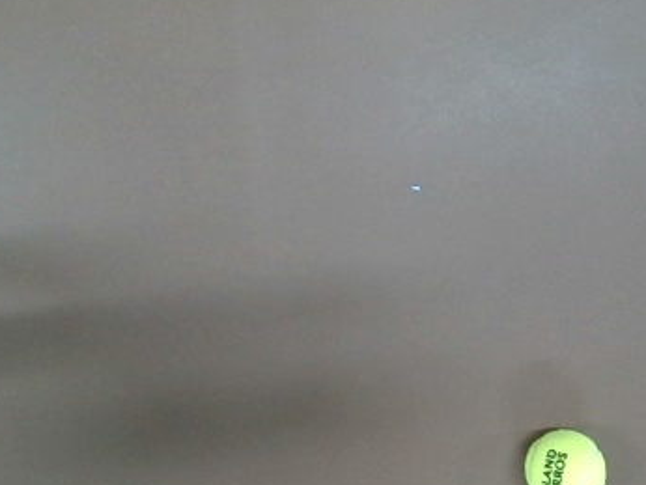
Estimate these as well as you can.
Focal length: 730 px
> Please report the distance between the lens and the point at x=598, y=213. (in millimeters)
Around 608 millimeters
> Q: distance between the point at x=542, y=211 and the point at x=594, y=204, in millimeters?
Around 46 millimeters
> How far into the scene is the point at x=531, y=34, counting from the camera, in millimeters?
Around 599 millimeters
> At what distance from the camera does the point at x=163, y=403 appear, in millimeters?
Around 663 millimeters
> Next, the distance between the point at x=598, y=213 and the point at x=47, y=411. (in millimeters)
Around 524 millimeters
